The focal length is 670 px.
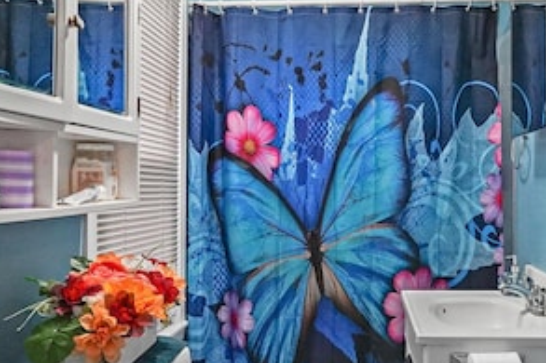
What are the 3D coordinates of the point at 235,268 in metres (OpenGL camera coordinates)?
(-0.15, -0.37, -2.81)

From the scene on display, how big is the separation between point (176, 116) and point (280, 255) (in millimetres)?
720

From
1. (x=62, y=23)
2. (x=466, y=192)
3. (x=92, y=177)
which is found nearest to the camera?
(x=62, y=23)

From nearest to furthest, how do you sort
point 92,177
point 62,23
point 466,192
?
1. point 62,23
2. point 92,177
3. point 466,192

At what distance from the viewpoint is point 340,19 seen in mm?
2761

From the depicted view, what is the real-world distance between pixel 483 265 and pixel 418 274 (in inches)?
10.6

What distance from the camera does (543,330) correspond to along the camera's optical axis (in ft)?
6.43

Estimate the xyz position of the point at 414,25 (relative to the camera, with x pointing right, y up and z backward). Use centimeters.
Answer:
(59, 65, -271)

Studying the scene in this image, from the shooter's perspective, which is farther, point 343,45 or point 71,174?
point 343,45

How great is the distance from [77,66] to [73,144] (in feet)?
0.85

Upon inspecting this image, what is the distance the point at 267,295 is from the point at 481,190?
981mm

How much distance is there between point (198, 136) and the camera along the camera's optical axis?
2832mm

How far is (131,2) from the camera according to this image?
1738mm

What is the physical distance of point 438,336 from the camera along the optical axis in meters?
1.86

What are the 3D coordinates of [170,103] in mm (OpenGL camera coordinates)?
(-402, 314, -2740)

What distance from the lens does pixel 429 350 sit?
1.88 meters

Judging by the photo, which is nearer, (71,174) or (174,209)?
(71,174)

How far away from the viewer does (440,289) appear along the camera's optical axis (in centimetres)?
265

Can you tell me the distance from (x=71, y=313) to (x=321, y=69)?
161cm

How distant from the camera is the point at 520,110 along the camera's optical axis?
2.41 metres

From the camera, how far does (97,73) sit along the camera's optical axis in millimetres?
1568

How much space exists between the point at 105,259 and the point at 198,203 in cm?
120

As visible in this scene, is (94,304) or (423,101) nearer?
(94,304)
